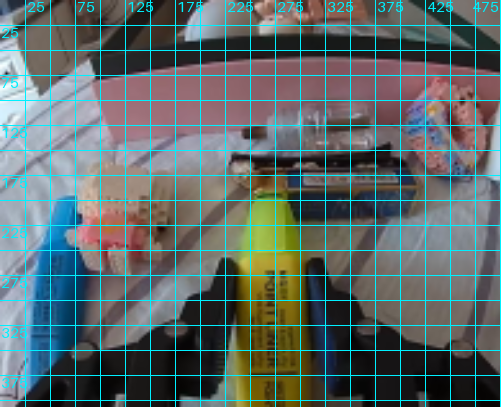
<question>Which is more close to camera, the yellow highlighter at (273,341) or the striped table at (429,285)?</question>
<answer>the yellow highlighter</answer>
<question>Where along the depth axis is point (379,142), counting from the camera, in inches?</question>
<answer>6.8 inches</answer>
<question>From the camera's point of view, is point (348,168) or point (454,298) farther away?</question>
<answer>point (348,168)</answer>
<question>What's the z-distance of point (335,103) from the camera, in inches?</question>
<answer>6.5 inches</answer>
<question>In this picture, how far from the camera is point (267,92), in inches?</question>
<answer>6.5 inches</answer>
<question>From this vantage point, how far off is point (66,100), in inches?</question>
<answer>8.9 inches</answer>
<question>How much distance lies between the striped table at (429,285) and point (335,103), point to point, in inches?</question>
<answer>4.2 inches</answer>
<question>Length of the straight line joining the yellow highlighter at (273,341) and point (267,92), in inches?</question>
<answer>5.0 inches</answer>
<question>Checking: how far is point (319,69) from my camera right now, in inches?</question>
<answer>6.1 inches</answer>
